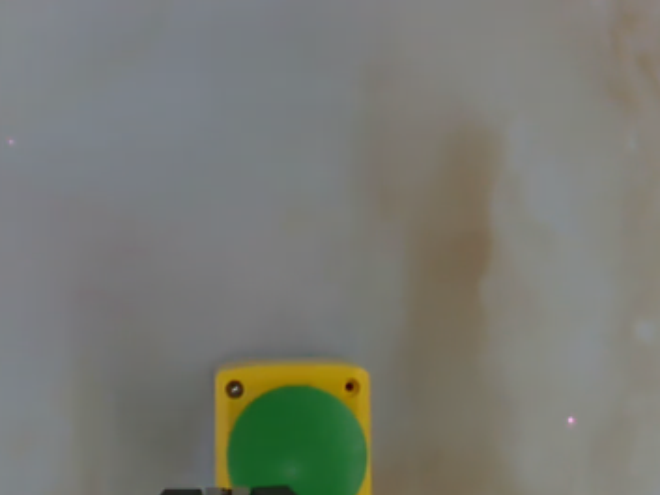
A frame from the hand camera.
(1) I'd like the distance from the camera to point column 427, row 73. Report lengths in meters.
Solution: 0.445 meters.
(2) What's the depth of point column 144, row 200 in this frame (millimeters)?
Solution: 422 millimeters.
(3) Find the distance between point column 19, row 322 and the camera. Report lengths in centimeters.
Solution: 41.1 centimeters.
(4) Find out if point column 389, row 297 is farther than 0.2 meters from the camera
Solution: Yes.
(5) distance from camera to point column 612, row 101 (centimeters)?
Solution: 46.0 centimeters.
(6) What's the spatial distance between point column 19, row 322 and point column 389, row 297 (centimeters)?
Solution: 18.9 centimeters.
